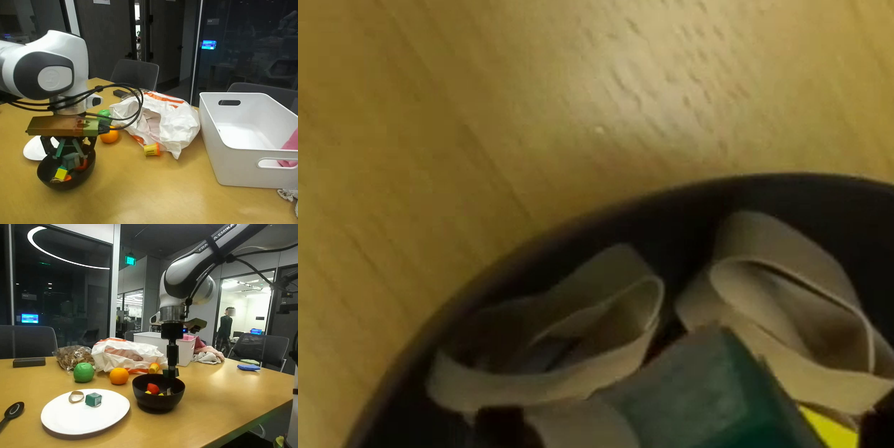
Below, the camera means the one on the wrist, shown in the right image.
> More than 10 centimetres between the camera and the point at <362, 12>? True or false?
True
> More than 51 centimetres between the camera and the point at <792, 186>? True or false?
False
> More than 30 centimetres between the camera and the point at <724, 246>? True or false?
False
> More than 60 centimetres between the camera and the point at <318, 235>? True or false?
False
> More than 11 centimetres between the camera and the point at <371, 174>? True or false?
True
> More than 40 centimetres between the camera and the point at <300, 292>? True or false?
False
